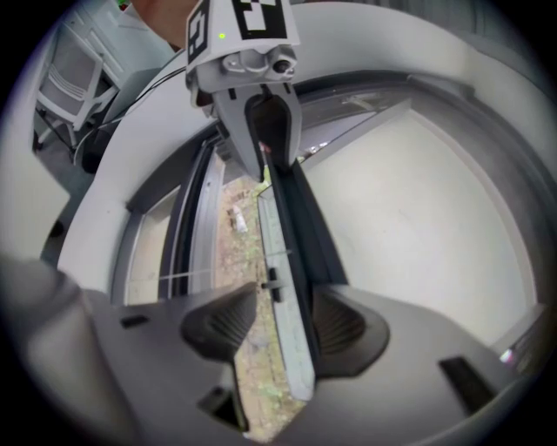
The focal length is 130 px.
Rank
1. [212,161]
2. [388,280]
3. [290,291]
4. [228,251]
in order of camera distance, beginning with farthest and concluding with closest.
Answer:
[228,251] > [290,291] > [212,161] > [388,280]

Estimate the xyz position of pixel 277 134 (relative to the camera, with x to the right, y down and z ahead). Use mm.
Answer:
(-5, -112, 157)

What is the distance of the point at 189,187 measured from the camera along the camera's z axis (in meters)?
0.250

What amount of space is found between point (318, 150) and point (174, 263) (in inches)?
21.20

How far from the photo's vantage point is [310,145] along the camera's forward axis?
474 millimetres

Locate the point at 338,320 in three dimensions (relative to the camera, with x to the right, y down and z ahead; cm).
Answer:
(3.6, 6.4, 6.7)

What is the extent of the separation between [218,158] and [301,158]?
31.5cm

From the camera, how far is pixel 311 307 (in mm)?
104

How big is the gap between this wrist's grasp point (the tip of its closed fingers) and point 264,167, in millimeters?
113

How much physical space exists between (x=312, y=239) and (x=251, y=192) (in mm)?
2206

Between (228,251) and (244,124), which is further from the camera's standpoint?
(228,251)

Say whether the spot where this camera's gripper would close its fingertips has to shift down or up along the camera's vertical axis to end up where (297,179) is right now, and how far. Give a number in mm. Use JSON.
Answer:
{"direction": "up", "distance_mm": 101}

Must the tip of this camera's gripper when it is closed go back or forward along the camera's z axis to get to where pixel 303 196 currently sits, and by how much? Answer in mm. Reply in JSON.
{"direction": "forward", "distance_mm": 32}

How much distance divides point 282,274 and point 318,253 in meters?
0.341

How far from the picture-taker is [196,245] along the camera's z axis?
20.8 cm

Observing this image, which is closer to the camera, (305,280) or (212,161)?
(305,280)

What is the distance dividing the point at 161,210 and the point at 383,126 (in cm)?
115.5

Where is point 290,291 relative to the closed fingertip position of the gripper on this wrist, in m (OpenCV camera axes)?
(0.037, 0.177, 0.278)

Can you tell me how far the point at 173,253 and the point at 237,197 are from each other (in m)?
1.995

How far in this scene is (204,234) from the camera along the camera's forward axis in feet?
0.840

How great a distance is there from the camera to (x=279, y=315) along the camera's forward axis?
0.357 meters

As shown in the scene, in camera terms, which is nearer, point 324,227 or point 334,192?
point 324,227

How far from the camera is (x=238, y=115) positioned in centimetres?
10.1

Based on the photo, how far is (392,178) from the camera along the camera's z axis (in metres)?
0.307

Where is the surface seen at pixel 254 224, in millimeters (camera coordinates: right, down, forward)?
(-402, 79, 1974)

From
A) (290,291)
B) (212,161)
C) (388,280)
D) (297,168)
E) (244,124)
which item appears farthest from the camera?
(290,291)

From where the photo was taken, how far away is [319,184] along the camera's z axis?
1.515ft
